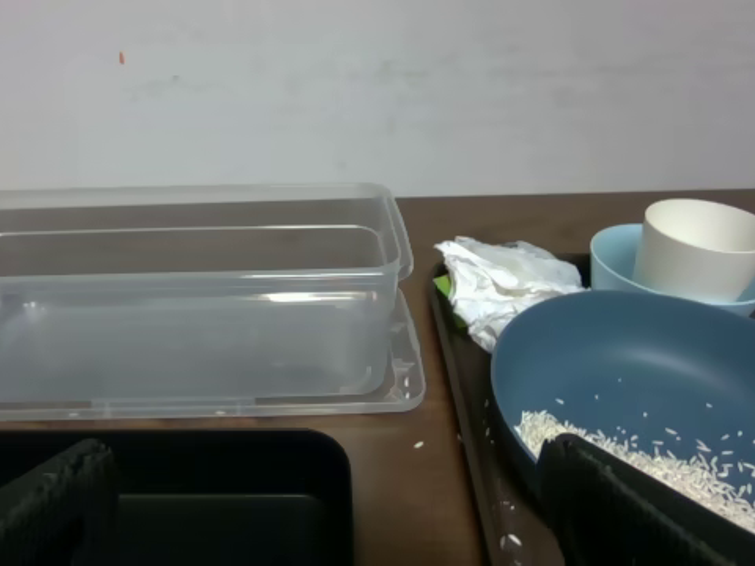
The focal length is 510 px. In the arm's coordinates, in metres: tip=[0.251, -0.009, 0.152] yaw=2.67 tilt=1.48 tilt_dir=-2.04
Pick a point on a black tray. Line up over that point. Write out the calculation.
Black tray: pixel (211, 488)
Where the gripper would land: below the picture
Error right in the picture ≈ -0.059 m
Error up in the picture ≈ 0.109 m
Picture right, in the arm's axes = (cos(yaw), sin(yaw)) = (cos(2.67), sin(2.67)) = (-0.891, 0.454)
Picture up, in the arm's axes = (-sin(yaw), cos(yaw)) = (-0.454, -0.891)
Move = error right * picture right + error up * picture up = -0.059 * (-0.891, 0.454) + 0.109 * (-0.454, -0.891) = (0.003, -0.124) m
Target = tip + move = (0.251, -0.009) + (0.003, -0.124) = (0.254, -0.133) m
Distance to move = sqrt(0.003^2 + (-0.124)^2) = 0.124 m
Lined up to begin with (within 0.02 m)? 0.124 >= 0.02, so no
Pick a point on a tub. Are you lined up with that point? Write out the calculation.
Tub: pixel (132, 299)
Where the gripper would land: below the picture
Error right in the picture ≈ -0.104 m
Error up in the picture ≈ 0.168 m
Picture right, in the arm's axes = (cos(yaw), sin(yaw)) = (cos(2.67), sin(2.67)) = (-0.891, 0.454)
Picture up, in the arm's axes = (-sin(yaw), cos(yaw)) = (-0.454, -0.891)
Move = error right * picture right + error up * picture up = -0.104 * (-0.891, 0.454) + 0.168 * (-0.454, -0.891) = (0.016, -0.197) m
Target = tip + move = (0.251, -0.009) + (0.016, -0.197) = (0.267, -0.206) m
Distance to move = sqrt(0.016^2 + (-0.197)^2) = 0.198 m
Lined up (within 0.02 m)? 0.198 >= 0.02, so no
